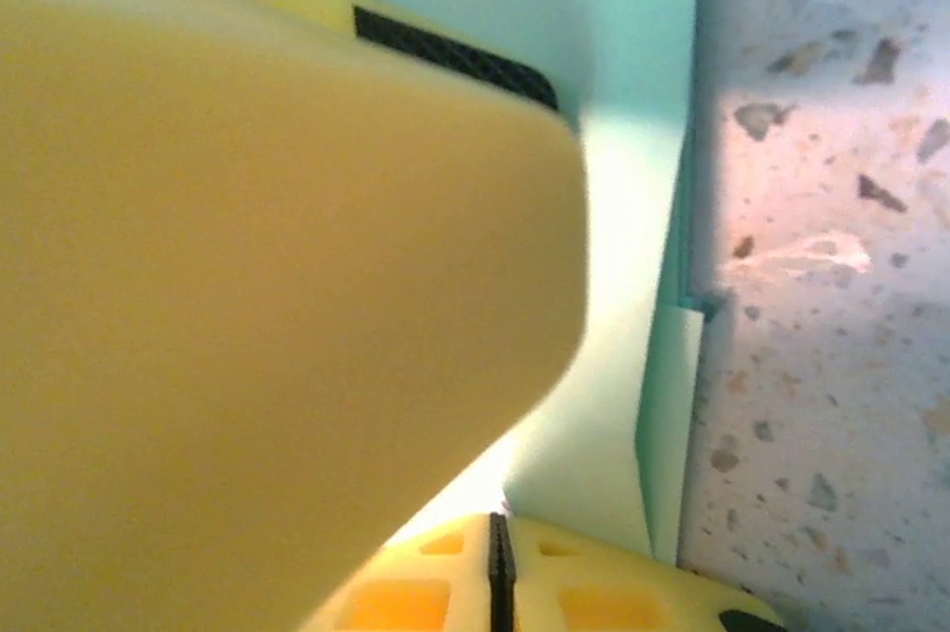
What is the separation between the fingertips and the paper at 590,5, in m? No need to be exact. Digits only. 0.07
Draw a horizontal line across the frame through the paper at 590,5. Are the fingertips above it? no
